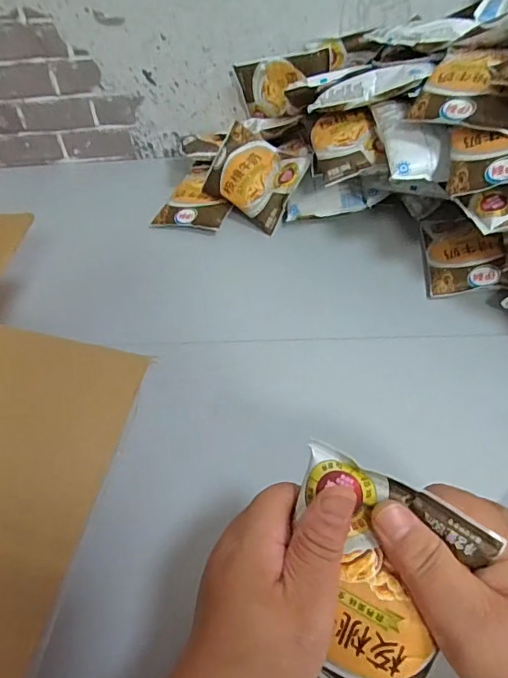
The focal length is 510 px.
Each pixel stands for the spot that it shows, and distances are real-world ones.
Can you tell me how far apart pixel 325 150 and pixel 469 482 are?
0.369 meters

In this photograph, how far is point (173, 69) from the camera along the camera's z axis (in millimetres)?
693

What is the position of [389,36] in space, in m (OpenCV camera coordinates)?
(0.149, -0.333, 0.556)

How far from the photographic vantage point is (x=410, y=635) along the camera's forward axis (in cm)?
23.1

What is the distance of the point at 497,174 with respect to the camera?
1.450 feet

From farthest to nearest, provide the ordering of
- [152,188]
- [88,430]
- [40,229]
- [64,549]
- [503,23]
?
[152,188] > [40,229] > [503,23] > [88,430] > [64,549]

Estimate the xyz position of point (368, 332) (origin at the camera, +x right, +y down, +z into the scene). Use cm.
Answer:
(11.7, -0.7, 51.6)

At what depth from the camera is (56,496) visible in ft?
0.984

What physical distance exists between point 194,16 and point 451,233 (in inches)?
16.86

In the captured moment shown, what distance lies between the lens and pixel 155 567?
13.70 inches

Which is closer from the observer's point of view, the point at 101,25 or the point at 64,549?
the point at 64,549

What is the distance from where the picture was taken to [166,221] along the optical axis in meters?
0.644

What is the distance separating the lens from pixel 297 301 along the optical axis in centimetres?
56.4

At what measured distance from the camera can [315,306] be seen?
1.826ft

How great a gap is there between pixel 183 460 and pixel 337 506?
186mm

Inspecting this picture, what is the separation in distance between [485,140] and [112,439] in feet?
1.349

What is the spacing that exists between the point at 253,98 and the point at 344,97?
0.190 meters

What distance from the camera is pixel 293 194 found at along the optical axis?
2.033 feet

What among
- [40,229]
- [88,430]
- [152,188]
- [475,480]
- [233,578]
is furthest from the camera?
[152,188]

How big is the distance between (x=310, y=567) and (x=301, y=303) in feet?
1.179

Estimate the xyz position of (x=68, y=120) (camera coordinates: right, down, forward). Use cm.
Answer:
(-27.5, -32.4, 75.0)

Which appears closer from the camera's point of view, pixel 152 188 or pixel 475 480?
pixel 475 480

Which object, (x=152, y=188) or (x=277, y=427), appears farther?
(x=152, y=188)
